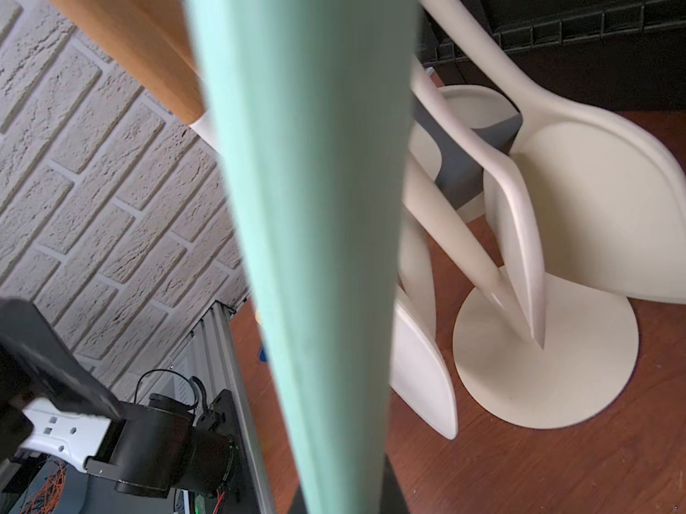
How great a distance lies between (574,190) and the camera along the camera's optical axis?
0.170 meters

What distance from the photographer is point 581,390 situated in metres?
0.254

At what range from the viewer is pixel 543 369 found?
0.909ft

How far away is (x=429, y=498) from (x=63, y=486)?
685 millimetres

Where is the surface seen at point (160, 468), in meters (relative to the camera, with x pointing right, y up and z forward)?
(-0.192, -0.208, 0.390)

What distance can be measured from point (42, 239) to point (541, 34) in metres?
0.679

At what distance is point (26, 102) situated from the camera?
19.31 inches

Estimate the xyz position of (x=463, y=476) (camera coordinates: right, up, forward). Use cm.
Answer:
(9.4, -15.9, 28.1)

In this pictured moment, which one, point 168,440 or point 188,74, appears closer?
point 188,74

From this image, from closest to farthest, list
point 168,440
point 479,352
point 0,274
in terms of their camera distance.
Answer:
1. point 479,352
2. point 168,440
3. point 0,274

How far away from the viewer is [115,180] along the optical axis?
0.566m

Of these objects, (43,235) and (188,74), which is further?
(43,235)

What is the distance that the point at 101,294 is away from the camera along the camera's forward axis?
2.047ft

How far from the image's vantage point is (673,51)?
0.269 meters

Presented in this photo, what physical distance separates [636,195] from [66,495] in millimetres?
882

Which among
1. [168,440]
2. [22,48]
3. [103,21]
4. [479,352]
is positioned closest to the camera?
[103,21]

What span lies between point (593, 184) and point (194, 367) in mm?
640

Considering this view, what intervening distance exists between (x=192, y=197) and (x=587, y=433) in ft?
1.951

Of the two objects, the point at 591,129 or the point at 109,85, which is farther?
the point at 109,85

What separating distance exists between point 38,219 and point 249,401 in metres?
0.392

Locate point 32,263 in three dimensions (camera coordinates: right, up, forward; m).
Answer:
(-0.464, -0.009, 0.567)

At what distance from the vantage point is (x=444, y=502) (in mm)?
282

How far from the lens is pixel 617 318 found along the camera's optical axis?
26.0 centimetres
